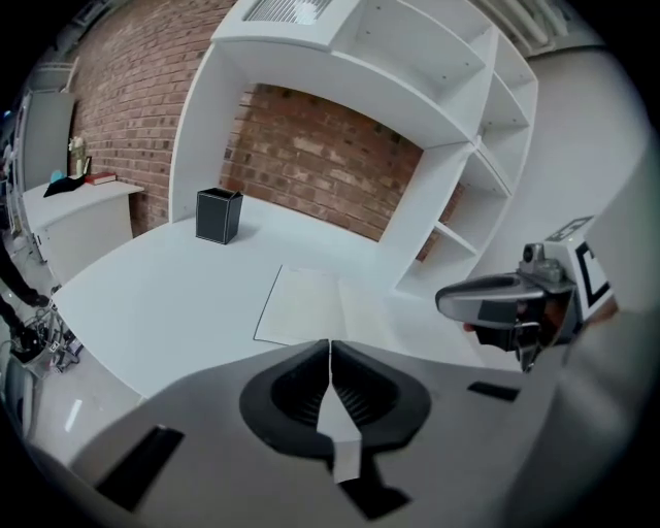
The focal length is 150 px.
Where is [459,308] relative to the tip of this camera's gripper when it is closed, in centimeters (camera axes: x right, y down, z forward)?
(11.4, -1.1, 1.0)

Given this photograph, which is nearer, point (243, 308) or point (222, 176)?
point (243, 308)

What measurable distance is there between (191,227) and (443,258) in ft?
3.020

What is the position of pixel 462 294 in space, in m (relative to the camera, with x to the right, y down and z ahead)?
(0.127, 0.029, 0.122)

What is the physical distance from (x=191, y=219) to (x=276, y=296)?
1.336 ft

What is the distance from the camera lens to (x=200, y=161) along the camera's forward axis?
0.344 meters

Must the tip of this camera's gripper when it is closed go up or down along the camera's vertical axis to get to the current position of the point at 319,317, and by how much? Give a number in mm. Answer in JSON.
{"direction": "down", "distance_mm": 47}

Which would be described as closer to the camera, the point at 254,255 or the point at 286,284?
the point at 286,284

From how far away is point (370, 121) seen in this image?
472 millimetres

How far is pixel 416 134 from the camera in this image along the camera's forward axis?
1.309 ft

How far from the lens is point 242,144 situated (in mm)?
490

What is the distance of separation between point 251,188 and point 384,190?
1.855ft

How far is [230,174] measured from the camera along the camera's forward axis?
1.785 feet

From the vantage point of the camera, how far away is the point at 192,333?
0.528ft

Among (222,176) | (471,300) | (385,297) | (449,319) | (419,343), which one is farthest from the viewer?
(222,176)

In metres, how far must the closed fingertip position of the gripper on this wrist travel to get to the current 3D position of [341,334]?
0.175

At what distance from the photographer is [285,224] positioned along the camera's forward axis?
0.583 metres

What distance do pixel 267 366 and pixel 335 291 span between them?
318 mm

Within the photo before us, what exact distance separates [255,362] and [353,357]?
0.054 metres

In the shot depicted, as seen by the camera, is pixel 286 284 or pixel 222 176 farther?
pixel 222 176

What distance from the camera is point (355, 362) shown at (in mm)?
79

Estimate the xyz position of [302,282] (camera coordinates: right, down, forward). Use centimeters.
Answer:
(-6.4, 4.2, 35.9)

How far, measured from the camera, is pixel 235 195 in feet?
1.148

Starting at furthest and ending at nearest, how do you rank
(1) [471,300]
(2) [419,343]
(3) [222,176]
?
(3) [222,176] → (2) [419,343] → (1) [471,300]

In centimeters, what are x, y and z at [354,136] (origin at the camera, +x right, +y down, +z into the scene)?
(9.4, -49.6, 50.4)

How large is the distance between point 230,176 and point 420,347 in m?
0.883

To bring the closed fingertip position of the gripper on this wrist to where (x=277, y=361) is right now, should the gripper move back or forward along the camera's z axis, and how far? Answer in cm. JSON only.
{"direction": "back", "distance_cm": 3.8}
